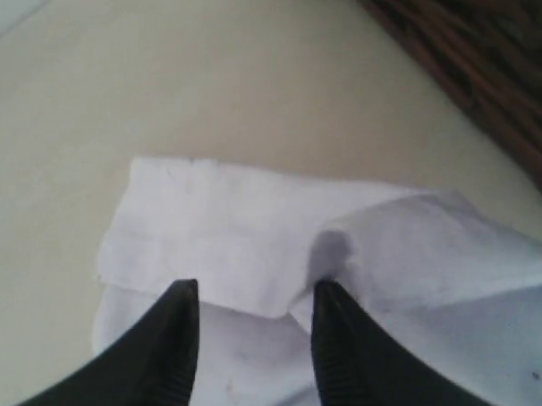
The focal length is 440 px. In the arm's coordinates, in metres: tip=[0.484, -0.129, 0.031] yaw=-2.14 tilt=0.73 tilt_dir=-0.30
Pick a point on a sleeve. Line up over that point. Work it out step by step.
Sleeve: at (203, 224)
Spot straight below the gripper: (286, 322)
Offset right in the image: about -0.035 m
Offset up in the image: about 0.040 m
Image right, in the arm's axes = (cos(yaw), sin(yaw)) = (cos(-2.14), sin(-2.14)) = (-0.539, -0.842)
Image up, in the arm's axes = (-sin(yaw), cos(yaw)) = (0.842, -0.539)
Move = offset right * image right + offset up * image up = -0.035 * (-0.539, -0.842) + 0.040 * (0.842, -0.539) = (0.053, 0.008) m
New position = tip + move = (0.484, -0.129) + (0.053, 0.008) = (0.537, -0.121) m
Length of the move = sqrt(0.053^2 + 0.008^2) = 0.054 m
Lined up before moving (within 0.02 m)? 0.054 >= 0.02, so no
